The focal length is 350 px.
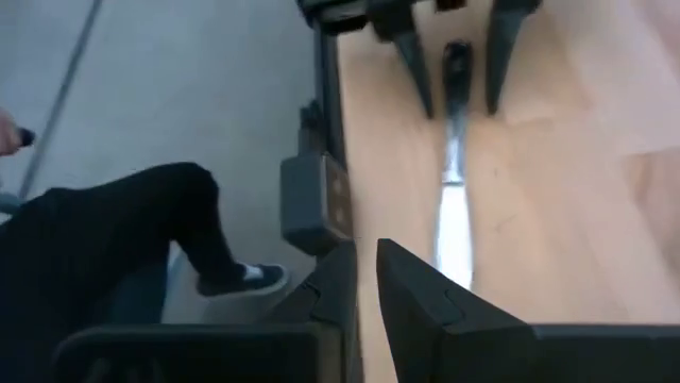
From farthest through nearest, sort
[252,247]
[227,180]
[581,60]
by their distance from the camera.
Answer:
[227,180]
[252,247]
[581,60]

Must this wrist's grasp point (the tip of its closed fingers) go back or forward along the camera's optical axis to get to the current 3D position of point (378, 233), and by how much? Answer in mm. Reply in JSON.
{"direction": "forward", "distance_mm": 99}

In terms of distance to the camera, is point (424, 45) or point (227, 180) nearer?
point (424, 45)

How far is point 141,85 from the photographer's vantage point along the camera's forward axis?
170.7cm

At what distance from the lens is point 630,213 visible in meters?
0.173

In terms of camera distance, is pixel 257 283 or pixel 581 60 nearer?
pixel 581 60

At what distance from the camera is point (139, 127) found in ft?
5.186

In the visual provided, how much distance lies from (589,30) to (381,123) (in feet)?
0.472

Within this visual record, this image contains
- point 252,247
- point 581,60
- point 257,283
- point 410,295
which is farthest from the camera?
point 252,247

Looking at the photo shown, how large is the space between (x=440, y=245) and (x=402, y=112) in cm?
9.6

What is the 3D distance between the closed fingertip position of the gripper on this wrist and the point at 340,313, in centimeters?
4.8

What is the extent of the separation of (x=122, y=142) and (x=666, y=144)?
1.829 meters

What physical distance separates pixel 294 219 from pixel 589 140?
170 millimetres

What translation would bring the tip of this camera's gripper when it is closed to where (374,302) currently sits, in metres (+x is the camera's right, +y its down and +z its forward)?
(0.011, 0.043, 0.084)

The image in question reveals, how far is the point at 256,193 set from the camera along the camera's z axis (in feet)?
3.998

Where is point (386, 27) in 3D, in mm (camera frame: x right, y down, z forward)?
(31, -104, 216)

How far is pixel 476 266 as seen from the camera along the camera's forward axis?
0.185 metres

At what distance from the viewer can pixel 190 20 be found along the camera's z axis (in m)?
1.802

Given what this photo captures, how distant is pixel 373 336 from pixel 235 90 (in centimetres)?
145.3

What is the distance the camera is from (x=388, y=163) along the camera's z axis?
0.737 feet

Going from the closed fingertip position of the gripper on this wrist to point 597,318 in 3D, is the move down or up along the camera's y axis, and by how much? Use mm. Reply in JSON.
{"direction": "down", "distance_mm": 40}

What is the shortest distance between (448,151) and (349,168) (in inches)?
2.55

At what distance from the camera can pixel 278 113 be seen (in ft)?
4.384

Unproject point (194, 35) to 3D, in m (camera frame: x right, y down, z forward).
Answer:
(-0.718, -0.799, 1.738)

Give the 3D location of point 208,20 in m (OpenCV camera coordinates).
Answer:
(-0.653, -0.881, 1.749)

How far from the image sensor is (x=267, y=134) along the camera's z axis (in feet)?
4.298

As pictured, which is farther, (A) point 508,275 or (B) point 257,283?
(B) point 257,283
